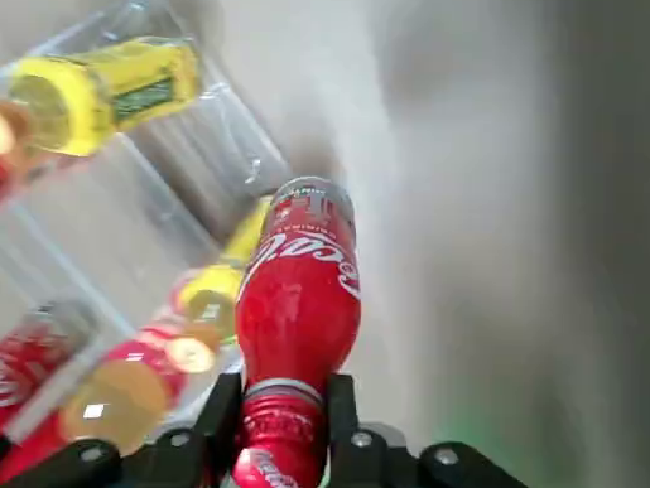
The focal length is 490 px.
Prompt: Which is the far one, the cola bottle @ (297,320) or the spot at (139,136)? Use a full sentence.
Response: Of the cola bottle @ (297,320) and the spot at (139,136), the camera is farther from the spot at (139,136).

Prompt: is the spot at (302,380) closer than 300 mm to the camera
(Y/N)
Response: Y

Prompt: camera to the spot at (57,122) distance pls
Use a full sentence.
Response: The z-distance from the camera to the spot at (57,122) is 300 mm.

